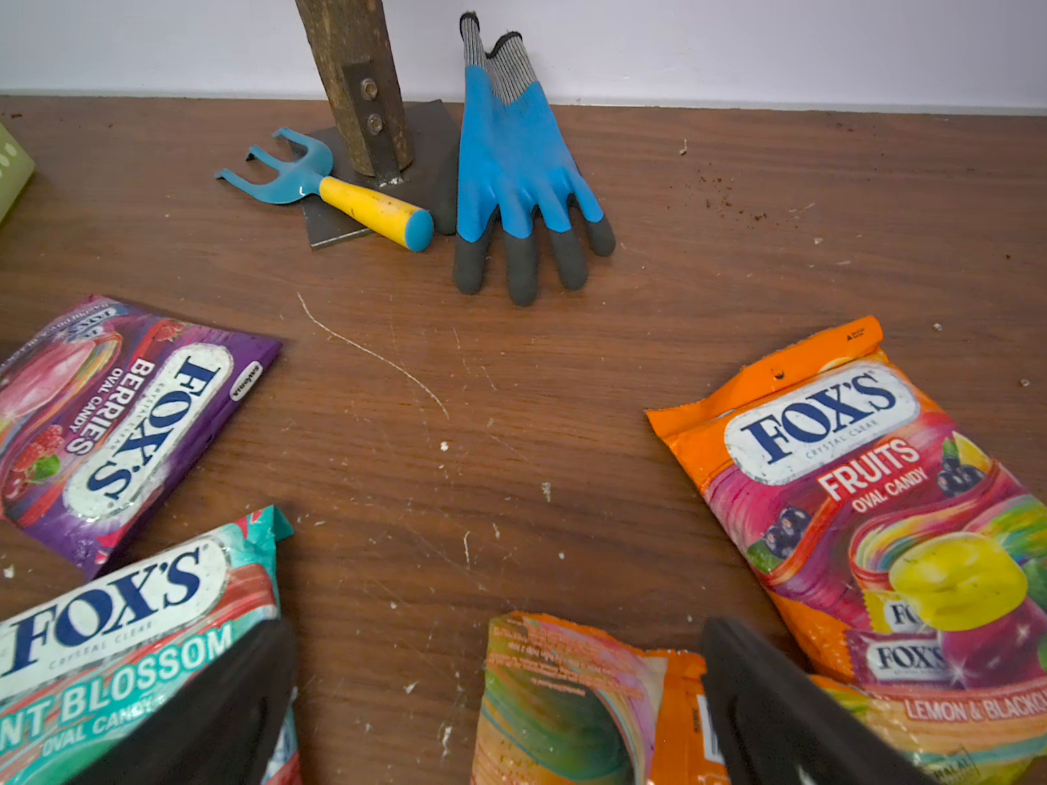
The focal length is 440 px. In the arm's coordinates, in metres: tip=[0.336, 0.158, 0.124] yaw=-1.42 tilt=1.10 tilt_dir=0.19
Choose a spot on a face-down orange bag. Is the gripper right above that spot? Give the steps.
Face-down orange bag: at (567, 700)
Going straight down, the gripper lands at: (498, 687)
Error right in the picture ~ 0.025 m
Error up in the picture ~ -0.004 m
Picture right, in the arm's axes = (cos(yaw), sin(yaw)) = (cos(-1.42), sin(-1.42)) = (0.150, -0.989)
Picture up, in the arm's axes = (-sin(yaw), cos(yaw)) = (0.989, 0.150)
Move = error right * picture right + error up * picture up = 0.025 * (0.150, -0.989) + (-0.004) * (0.989, 0.150) = (0.000, -0.025) m
New position = tip + move = (0.336, 0.158) + (0.000, -0.025) = (0.336, 0.133) m
Length of the move = sqrt(0.000**2 + (-0.025)**2) = 0.025 m
Lined up (within 0.02 m)? 0.025 >= 0.02, so no
